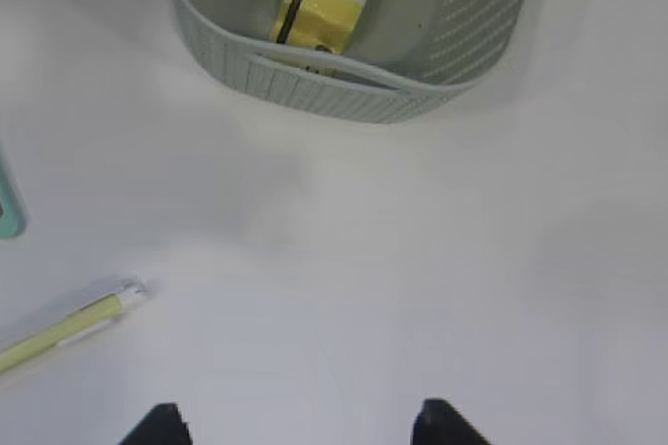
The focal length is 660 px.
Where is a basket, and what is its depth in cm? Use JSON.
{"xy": [428, 38], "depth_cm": 36.7}
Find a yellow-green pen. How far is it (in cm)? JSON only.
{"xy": [97, 316], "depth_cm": 31.9}
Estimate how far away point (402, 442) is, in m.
0.353
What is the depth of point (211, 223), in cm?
34.5
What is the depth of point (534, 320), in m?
0.370
